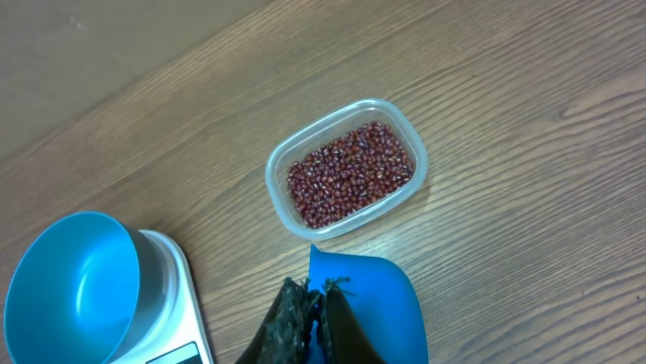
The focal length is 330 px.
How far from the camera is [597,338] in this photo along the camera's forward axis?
302 millimetres

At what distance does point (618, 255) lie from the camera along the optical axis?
31.6cm

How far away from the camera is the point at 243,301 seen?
39.2 cm

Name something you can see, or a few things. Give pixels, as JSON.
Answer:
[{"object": "clear tub", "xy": [270, 184]}]

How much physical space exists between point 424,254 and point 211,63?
1.384ft

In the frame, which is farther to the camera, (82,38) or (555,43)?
(82,38)

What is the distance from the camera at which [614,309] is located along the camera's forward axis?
0.304 meters

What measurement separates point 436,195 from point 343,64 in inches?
8.69

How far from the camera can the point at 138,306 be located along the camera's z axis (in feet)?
1.027

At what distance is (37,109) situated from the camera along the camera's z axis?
522 millimetres

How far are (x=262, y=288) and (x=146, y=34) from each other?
0.412 metres

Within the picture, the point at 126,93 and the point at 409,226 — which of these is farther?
the point at 126,93

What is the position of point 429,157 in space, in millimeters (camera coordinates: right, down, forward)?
(130, -27, 388)

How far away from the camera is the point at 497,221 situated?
350 millimetres

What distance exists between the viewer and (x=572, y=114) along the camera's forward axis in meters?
0.363

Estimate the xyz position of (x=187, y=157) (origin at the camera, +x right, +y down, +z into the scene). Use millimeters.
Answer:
(-193, -33, 474)

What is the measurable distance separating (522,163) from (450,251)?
0.417ft

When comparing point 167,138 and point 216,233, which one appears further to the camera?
point 167,138
